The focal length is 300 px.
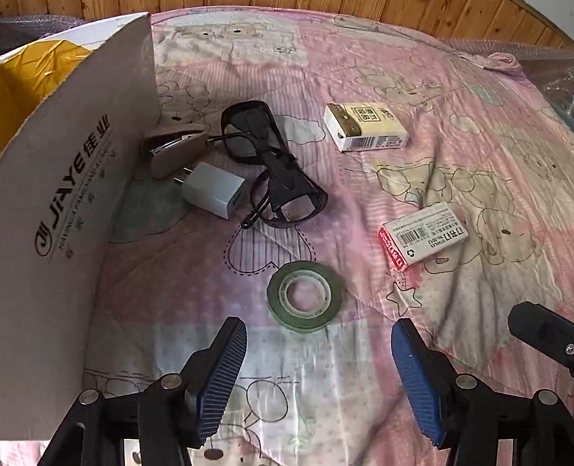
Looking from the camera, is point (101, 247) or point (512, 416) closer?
point (512, 416)

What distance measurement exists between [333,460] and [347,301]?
10.8cm

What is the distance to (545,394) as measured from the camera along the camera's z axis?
5.2 centimetres

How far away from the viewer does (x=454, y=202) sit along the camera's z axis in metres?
0.26

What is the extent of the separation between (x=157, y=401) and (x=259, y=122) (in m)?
0.24

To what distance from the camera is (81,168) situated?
5.96 inches

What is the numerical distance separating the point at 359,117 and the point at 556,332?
24.8 cm

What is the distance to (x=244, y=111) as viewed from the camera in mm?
263

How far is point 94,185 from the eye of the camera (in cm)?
16.9

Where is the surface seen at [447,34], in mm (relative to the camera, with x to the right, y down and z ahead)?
(361, -478, 509)

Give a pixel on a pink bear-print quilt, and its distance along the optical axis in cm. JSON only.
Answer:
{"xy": [488, 188], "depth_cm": 27.8}

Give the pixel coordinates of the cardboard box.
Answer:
[52, 227]

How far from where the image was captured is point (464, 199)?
26.4cm

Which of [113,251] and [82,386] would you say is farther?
[113,251]

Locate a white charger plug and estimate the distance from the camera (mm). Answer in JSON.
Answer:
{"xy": [215, 188], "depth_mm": 215}

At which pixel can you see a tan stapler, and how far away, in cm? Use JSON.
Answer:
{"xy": [174, 145], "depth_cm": 23.2}

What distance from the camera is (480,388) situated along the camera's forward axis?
6.3 cm

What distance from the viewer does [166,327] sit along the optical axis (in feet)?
0.57

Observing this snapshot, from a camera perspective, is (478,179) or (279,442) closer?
(279,442)

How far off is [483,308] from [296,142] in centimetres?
22.5

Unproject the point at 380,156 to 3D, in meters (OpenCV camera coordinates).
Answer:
(0.091, -0.077, 0.280)
